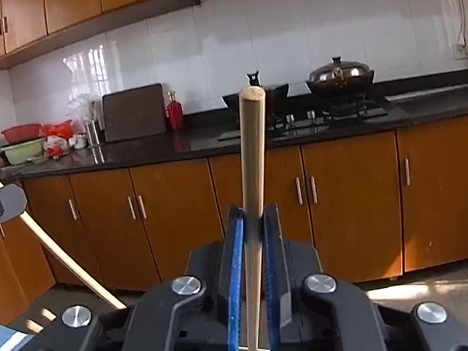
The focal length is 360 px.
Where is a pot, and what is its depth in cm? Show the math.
Position in the image: (339, 78)
Endpoints: (309, 77), (373, 77)
Size in the image = 373 − 309 = 64 px
Physical size ≈ 28.9 cm
Distance = focal length × physical size / size in the image = 360 × 28.9 / 64 = 162.6 cm
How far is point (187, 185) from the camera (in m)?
1.48
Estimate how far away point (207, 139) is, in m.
1.62
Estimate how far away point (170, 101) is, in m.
1.97
